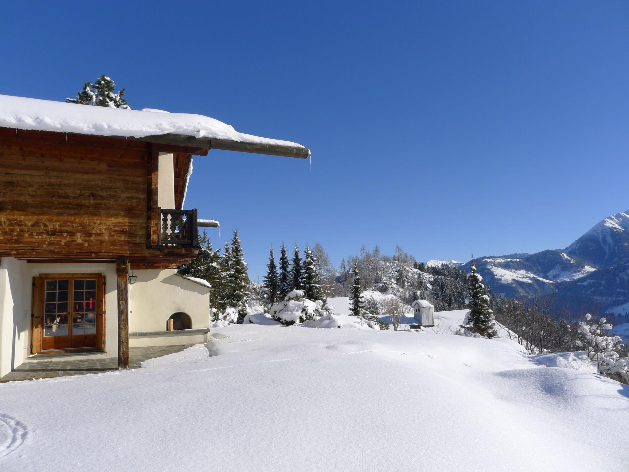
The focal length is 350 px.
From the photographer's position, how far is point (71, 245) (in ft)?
22.9

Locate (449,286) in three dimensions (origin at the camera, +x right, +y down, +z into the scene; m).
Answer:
(29.70, 11.16, 77.19)

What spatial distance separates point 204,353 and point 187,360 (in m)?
1.26

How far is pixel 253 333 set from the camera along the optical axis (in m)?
13.8

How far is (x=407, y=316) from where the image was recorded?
164 feet

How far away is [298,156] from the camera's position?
7.96 m

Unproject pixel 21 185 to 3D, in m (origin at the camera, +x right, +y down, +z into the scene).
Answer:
(-5.59, -0.96, 6.71)

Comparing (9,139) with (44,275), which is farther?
(44,275)

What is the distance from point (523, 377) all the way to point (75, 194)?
9.19 m

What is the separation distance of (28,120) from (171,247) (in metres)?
3.32

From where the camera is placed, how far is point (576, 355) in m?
9.03

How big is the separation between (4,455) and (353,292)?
29.4 meters

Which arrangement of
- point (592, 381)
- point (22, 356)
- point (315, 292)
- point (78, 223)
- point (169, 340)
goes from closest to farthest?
point (592, 381), point (78, 223), point (22, 356), point (169, 340), point (315, 292)

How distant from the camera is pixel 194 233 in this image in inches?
298

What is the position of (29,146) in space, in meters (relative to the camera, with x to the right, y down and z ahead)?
(-5.51, -1.73, 6.80)

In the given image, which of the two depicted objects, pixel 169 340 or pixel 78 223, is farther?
pixel 169 340

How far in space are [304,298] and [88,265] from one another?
48.5ft

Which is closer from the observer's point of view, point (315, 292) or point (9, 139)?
point (9, 139)

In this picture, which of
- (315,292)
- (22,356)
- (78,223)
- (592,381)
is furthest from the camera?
(315,292)

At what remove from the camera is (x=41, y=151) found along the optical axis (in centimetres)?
685

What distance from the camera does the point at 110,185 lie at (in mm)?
7219

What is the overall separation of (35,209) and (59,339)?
4.46m

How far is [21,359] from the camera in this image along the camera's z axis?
8258 millimetres
